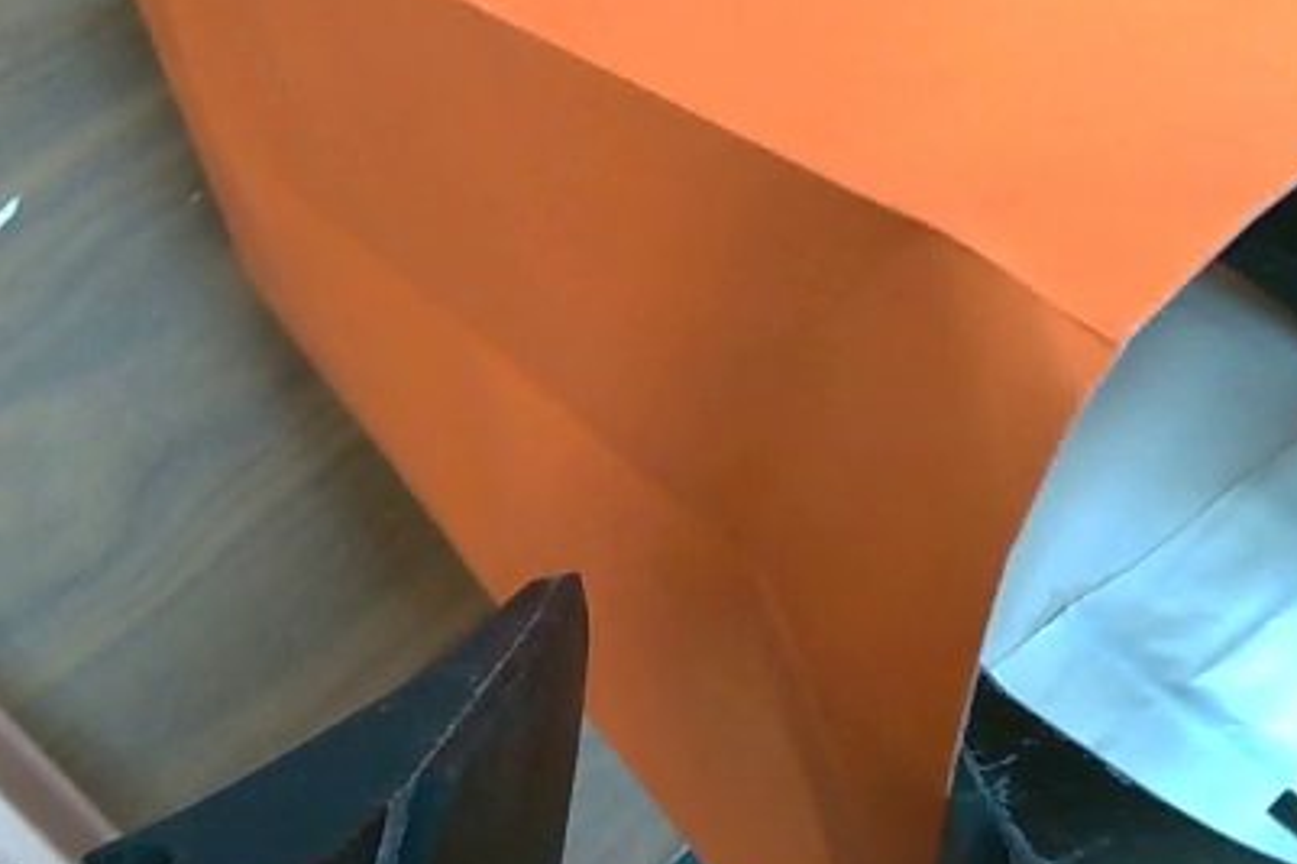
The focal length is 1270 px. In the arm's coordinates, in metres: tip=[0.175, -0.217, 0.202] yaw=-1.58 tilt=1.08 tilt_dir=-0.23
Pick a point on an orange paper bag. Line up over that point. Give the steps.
Orange paper bag: pixel (719, 79)
Where the gripper would land: (724, 606)
Offset right in the picture ≈ -0.017 m
Offset up in the picture ≈ 0.043 m
Picture right, in the arm's axes = (cos(yaw), sin(yaw)) = (cos(-1.58), sin(-1.58)) = (-0.009, -1.000)
Picture up, in the arm's axes = (-sin(yaw), cos(yaw)) = (1.000, -0.009)
Move = offset right × picture right + offset up × picture up = -0.017 × (-0.009, -1.000) + 0.043 × (1.000, -0.009) = (0.043, 0.017) m
Goal = tip + move = (0.175, -0.217) + (0.043, 0.017) = (0.218, -0.200) m
Length of the move = √(0.043² + 0.017²) = 0.046 m
Lined up before the move (within 0.02 m)? 0.046 ≥ 0.02, so no
